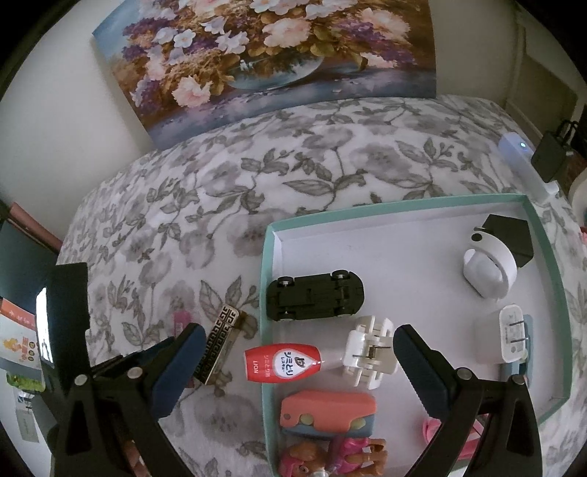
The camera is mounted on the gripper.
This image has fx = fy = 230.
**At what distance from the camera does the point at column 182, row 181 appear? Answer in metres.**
0.323m

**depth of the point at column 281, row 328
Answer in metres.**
0.188m

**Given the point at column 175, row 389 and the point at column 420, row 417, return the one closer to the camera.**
the point at column 175, row 389

